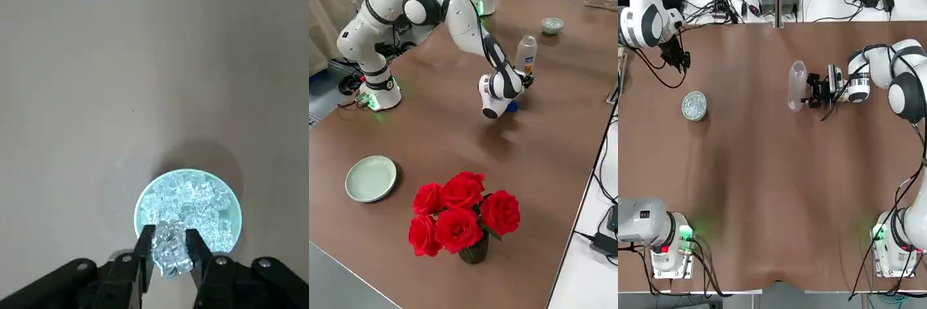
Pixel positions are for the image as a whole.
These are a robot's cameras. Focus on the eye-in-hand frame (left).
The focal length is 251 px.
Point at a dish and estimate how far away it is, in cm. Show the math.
Pixel: (235, 207)
Opposite edges: (139, 197), (241, 218)
Span in the image = √((241 − 139)² + (218 − 197)²) = 104 px
Real span ≈ 12.9 cm
Distance from the camera = focal length × real span ÷ span in the image = 251 × 12.9 ÷ 104 = 31.1 cm
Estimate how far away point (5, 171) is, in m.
0.355
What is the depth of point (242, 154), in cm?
35.3
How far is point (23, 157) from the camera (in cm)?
35.2
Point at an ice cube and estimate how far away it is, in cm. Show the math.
Pixel: (168, 253)
Opposite edges: (164, 221), (175, 274)
Span in the image = √((175 − 164)² + (274 − 221)²) = 54 px
Real span ≈ 3.0 cm
Distance from the camera = focal length × real span ÷ span in the image = 251 × 3.0 ÷ 54 = 13.9 cm
